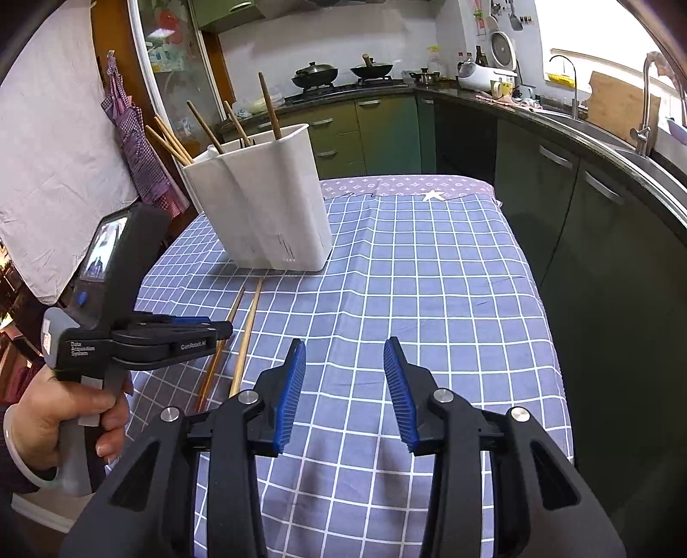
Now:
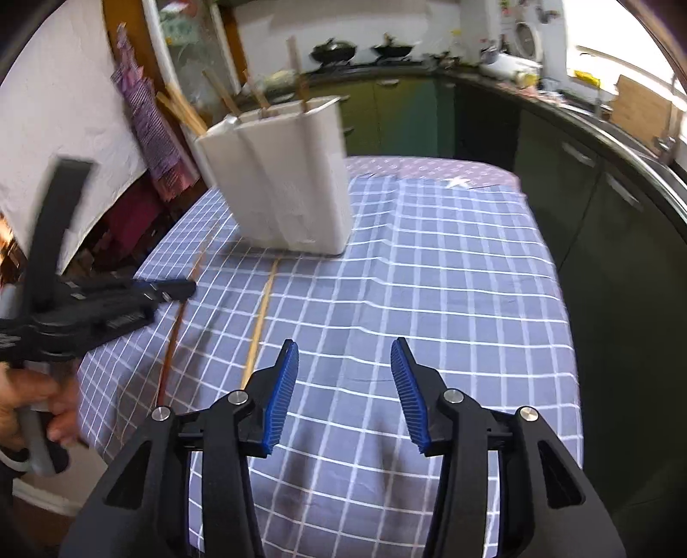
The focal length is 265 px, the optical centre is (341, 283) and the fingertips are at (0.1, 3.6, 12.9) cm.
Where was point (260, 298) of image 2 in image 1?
[246, 314]
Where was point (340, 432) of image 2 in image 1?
[323, 434]
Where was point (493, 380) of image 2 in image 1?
[472, 377]
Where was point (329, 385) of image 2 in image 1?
[312, 390]
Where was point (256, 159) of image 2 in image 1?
[237, 185]
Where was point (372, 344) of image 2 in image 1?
[351, 351]
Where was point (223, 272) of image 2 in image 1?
[212, 292]
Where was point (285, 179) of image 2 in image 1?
[265, 202]
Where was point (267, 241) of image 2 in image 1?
[252, 262]
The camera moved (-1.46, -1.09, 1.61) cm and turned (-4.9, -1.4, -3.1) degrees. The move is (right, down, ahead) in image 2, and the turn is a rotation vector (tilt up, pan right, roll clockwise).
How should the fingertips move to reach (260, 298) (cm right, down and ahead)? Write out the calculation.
In image 1: (246, 314)
Lens distortion: too large to triangulate
Estimated depth: about 28.0 cm
Right of the camera: about -8.8 cm
Down from the camera: about 1.6 cm
From the fingertips = (right, down, depth) - fingertips = (-8.8, 1.6, 28.0) - (0.1, 3.6, 12.9) = (-8.9, -2.0, 15.1) cm
Would the fingertips close on that exact spot? no
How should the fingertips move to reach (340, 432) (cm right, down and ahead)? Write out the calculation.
In image 1: (323, 434)
Lens distortion: large, but it has little effect on this depth
Without the rotation = (323, 434) rotated by (4.9, 1.4, 3.1) degrees = (323, 404)
Disparity in y = 404 - 432 = -28 px
Pixels from centre = 404 - 283 = 121 px
Depth = (focal length * move down - pixels from centre * move ahead) / disparity = (265 * (-1.09) - 121 * 1.61) / (-28) = (-288.85 - 194.81) / (-28) = -483.66 / (-28) = 17.3 cm
Right of the camera: about -0.1 cm
Down from the camera: about 11.0 cm
From the fingertips = (right, down, depth) - fingertips = (-0.1, 11.0, 17.3) - (0.1, 3.6, 12.9) = (-0.2, 7.4, 4.4) cm
Would the fingertips close on that exact spot? no
